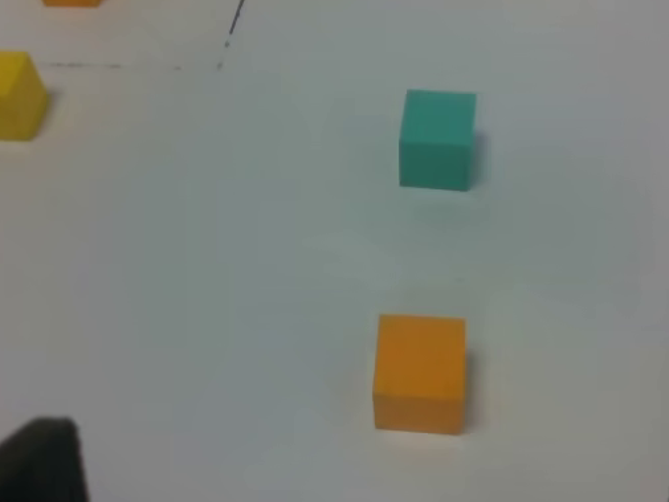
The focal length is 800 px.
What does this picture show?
It shows a few solid-coloured cubes in orange, teal and yellow spread out on a pale, smooth surface.
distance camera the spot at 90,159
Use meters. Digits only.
0.490
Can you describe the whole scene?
A pale, slightly shiny surface fills the view, with a teal cube and an orange cube standing apart from each other right of centre. A yellow cube is cut off by the left edge, and part of an orange object shows at the top left near some thin dark marks on the surface. A blurry black shape, probably part of the gripper, sits in the bottom-left corner.
